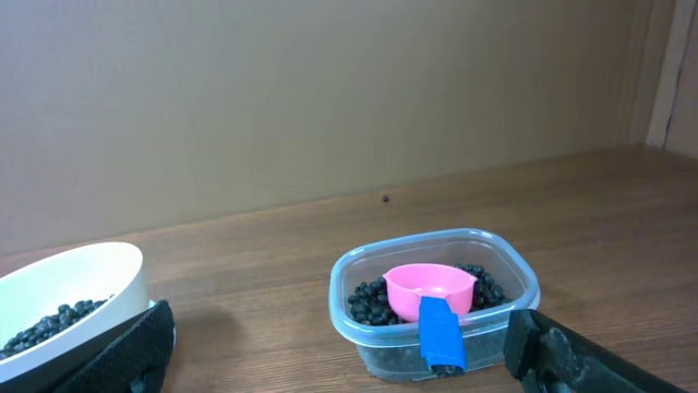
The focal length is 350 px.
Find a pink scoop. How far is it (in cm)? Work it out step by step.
Position in the image: (416, 280)
Edges: (389, 296), (473, 284)
Apparent size = sqrt((473 - 389)^2 + (296 - 284)^2) = 85 px
True size: about 7.0 cm
Depth = focal length * true size / apparent size = 350 * 7.0 / 85 = 28.8 cm
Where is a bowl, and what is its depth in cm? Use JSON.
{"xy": [93, 272], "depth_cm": 38.2}
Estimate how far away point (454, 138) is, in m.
0.61
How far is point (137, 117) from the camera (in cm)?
56.9
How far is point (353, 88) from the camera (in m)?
0.57
